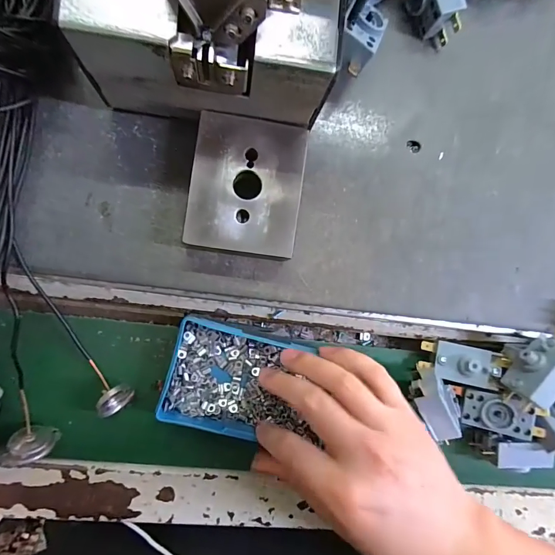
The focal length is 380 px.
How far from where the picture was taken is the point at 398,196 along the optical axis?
0.27m

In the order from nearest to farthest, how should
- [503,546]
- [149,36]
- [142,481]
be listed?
1. [149,36]
2. [503,546]
3. [142,481]

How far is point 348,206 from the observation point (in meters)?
0.26

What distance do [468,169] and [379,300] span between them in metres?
0.12

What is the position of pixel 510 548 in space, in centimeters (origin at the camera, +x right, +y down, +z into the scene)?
(13.0, 15.1, 21.2)

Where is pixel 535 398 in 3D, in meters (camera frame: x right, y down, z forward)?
(0.171, 0.081, 0.253)

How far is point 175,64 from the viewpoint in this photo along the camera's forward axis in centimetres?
18.2

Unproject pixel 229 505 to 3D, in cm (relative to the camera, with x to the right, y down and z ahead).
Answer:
(-3.5, 16.7, 27.8)

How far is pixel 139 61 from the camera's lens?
0.605 ft

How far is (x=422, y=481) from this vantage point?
21.1 centimetres

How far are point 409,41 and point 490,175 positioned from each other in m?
0.11

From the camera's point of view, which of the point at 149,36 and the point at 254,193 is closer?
the point at 149,36

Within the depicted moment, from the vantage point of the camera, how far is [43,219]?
232mm

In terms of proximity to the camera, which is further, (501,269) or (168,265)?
(501,269)

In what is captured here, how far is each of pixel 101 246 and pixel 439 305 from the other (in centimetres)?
23.1

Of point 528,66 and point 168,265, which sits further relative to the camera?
point 528,66

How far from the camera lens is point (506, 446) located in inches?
11.04

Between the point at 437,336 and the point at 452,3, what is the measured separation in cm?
23.1

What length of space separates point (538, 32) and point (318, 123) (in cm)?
18.6

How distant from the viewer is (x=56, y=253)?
0.772 ft

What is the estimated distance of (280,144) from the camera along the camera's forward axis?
0.23 meters

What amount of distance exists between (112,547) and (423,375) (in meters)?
0.25

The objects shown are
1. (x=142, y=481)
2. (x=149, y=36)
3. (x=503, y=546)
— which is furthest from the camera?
(x=142, y=481)
